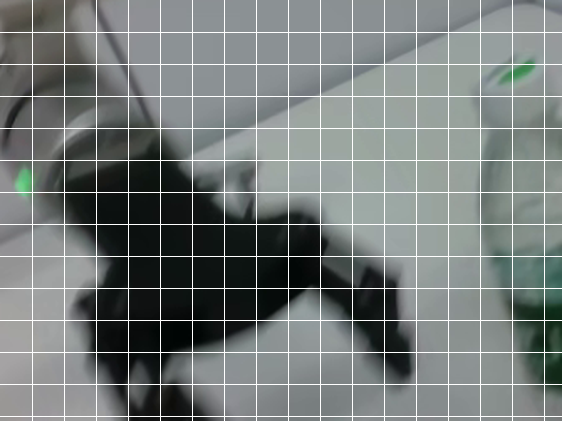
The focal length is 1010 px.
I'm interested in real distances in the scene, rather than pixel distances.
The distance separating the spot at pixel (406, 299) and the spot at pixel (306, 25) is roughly 0.358 m.
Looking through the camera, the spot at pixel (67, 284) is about 0.763 m away.
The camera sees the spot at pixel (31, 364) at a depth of 0.684 m.
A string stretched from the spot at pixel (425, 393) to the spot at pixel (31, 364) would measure 0.285 m.
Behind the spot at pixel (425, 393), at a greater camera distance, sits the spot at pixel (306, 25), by 0.356 m.
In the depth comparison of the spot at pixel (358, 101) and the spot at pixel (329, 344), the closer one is the spot at pixel (329, 344).
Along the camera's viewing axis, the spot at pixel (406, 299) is 0.597 m out.
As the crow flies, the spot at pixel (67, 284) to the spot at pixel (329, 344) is 0.255 m.
